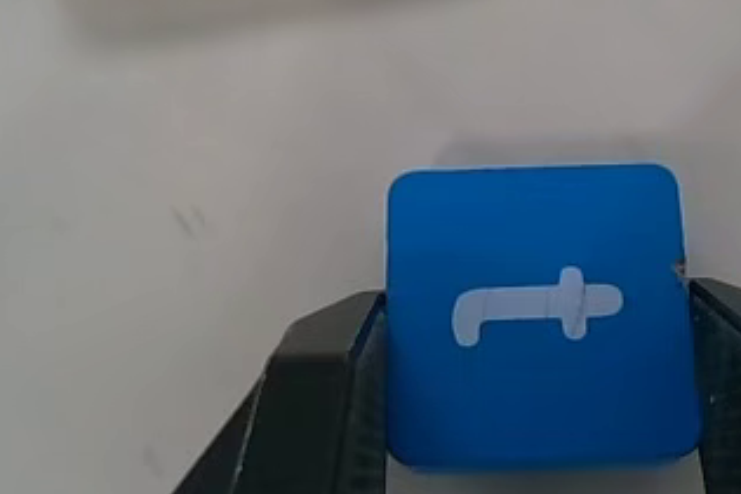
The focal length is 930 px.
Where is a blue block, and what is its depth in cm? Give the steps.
Location: (539, 339)
Edges: (535, 168), (545, 466)
Apparent size = √((545 − 535)² + (466 − 168)²) = 298 px
Real size ≈ 3.1 cm
Distance from the camera = focal length × real size ÷ apparent size = 930 × 3.1 ÷ 298 = 9.7 cm
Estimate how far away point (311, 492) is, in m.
0.065
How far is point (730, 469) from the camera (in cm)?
8.3
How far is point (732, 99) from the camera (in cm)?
12.9
